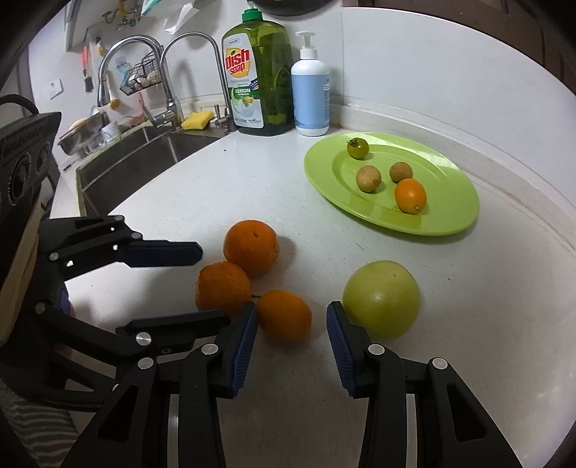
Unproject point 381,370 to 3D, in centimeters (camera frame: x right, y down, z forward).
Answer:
(3.1, 4.2, 6.4)

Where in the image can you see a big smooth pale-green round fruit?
[382, 299]

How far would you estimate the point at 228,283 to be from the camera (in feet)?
0.422

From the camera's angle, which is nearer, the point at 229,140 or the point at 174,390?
the point at 174,390

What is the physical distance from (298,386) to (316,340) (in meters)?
0.033

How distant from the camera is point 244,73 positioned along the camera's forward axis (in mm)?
273

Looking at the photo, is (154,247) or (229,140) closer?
(154,247)

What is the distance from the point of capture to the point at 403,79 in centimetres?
24.6

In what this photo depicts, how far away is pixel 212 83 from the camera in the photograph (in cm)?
48.0

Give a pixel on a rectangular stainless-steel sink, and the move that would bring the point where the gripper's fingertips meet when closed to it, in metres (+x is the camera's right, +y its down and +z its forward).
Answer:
(144, 158), offset (-0.451, -0.309, 0.406)

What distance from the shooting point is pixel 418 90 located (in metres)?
0.245

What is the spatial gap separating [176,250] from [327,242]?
12.1 centimetres

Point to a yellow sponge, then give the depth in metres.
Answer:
(197,120), 0.487 metres

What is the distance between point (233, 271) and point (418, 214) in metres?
0.177

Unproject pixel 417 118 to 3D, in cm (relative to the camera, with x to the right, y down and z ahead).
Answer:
(20.9, -21.4, 28.0)

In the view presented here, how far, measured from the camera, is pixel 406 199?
0.185 meters

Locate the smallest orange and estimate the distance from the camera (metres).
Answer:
(284, 315), 0.119 metres

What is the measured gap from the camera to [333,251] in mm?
183

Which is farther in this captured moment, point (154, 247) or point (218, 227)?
point (218, 227)

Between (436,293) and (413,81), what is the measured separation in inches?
12.73

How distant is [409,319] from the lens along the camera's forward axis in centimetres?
10.7
